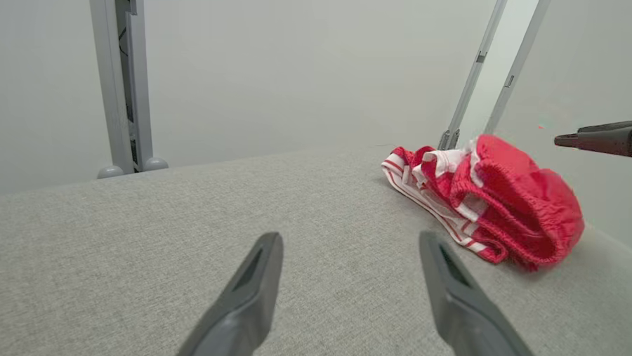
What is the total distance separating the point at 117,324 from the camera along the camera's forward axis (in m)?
0.19

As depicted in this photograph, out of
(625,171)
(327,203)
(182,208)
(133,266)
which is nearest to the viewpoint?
(133,266)

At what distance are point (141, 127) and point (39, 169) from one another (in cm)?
15.5

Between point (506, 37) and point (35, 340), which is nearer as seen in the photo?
point (35, 340)

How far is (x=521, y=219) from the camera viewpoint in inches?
11.03

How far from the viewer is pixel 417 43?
92.9 centimetres

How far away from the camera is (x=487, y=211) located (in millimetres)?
294

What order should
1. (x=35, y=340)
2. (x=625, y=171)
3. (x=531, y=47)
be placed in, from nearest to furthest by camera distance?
(x=35, y=340)
(x=625, y=171)
(x=531, y=47)

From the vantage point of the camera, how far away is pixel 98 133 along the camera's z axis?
57.8 cm

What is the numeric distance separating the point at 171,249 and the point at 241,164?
183 mm

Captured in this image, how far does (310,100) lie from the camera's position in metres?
0.81

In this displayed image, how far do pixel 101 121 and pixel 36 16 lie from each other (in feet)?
0.50

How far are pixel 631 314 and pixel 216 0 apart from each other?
2.287 ft

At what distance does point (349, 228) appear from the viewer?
0.30m

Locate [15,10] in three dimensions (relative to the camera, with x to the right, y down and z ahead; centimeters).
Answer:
(-35.9, -20.1, 46.1)

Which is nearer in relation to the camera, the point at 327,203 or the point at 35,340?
the point at 35,340

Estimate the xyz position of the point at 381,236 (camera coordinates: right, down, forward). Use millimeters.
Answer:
(58, 51, 295)

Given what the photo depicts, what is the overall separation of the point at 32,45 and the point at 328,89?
51.9 centimetres

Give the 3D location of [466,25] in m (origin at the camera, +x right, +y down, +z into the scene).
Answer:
(0.448, -0.454, 1.020)

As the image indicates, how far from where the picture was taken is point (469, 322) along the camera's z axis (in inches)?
2.52

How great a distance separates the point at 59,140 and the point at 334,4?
1.782 feet

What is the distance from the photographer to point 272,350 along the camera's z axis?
18.2cm

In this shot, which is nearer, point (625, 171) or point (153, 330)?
point (153, 330)
